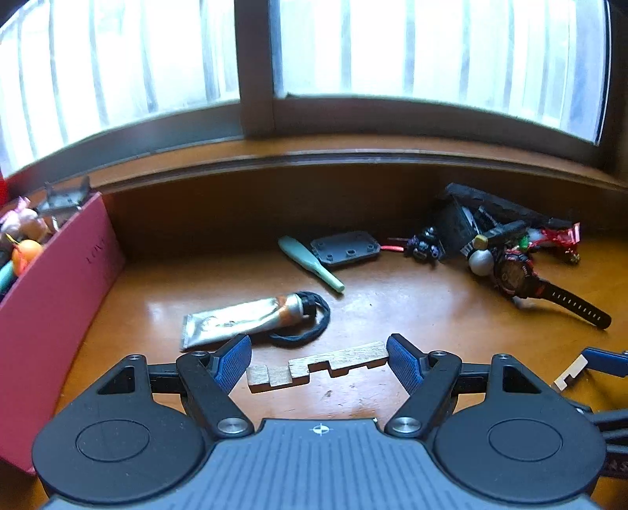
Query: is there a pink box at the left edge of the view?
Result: Yes, a pink box is at the left edge.
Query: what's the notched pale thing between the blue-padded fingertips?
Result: a notched wooden puzzle-like piece
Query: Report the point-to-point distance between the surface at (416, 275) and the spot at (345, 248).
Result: 7.8 cm
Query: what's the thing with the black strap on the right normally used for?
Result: It's a wristwatch, used for telling the time.
